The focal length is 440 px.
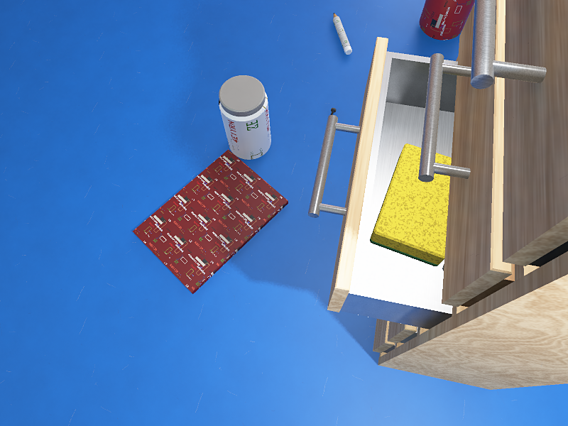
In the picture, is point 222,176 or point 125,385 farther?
point 222,176

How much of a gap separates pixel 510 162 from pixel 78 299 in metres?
0.628

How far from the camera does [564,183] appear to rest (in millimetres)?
183

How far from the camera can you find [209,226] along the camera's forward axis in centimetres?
69.7

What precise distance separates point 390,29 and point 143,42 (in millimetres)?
494

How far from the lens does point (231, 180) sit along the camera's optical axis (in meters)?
0.729

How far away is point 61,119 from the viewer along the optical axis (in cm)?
79.9

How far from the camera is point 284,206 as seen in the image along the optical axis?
0.718 m

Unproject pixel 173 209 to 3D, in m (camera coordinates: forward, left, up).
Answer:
(0.710, 0.180, 0.005)

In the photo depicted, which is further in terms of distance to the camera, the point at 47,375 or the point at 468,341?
the point at 47,375

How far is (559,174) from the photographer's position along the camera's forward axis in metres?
0.188

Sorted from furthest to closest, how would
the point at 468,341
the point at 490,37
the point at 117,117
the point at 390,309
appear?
the point at 117,117 > the point at 390,309 > the point at 468,341 > the point at 490,37

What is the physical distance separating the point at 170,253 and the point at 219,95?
0.829 feet

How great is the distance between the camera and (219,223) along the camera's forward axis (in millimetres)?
699

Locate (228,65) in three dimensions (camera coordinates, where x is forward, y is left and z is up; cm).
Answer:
(84.2, 10.6, 28.5)

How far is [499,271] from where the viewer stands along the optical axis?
245 millimetres

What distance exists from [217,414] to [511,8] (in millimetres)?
567
